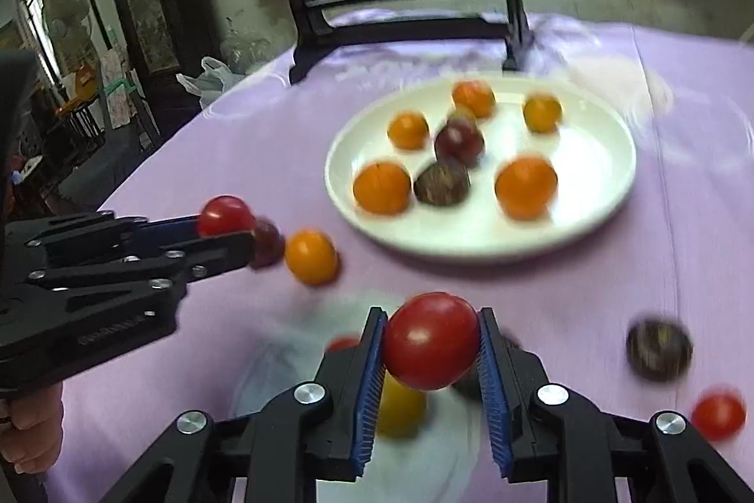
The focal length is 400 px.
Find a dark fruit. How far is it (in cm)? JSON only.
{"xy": [659, 351], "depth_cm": 17.7}
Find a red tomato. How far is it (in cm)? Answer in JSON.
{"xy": [718, 415], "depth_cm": 13.8}
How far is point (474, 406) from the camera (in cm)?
19.5
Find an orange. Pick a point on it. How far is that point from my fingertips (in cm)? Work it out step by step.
Where the fingertips would meet: at (435, 328), depth ~ 12.9 cm
Orange: at (310, 256), depth ~ 25.8 cm
Forward = object depth - fingertip depth = 25.8 - 12.9 = 12.9 cm
Right of the fingertips ~ -8.3 cm
Down from the fingertips ~ -1.2 cm
Distance = sqrt(forward**2 + right**2 + down**2) = sqrt(12.9**2 + (-8.3)**2 + (-1.2)**2) = 15.4 cm
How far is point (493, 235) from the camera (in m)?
0.27
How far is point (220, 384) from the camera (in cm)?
22.1
